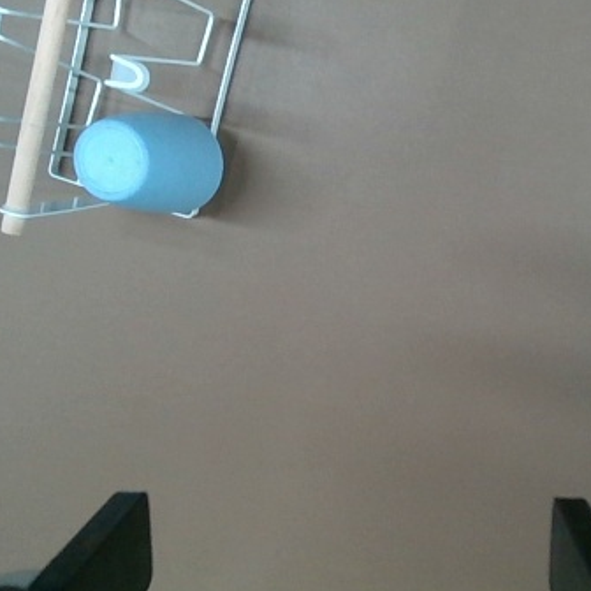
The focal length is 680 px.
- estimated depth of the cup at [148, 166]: 44.2 centimeters
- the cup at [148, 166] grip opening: 6.6 centimeters
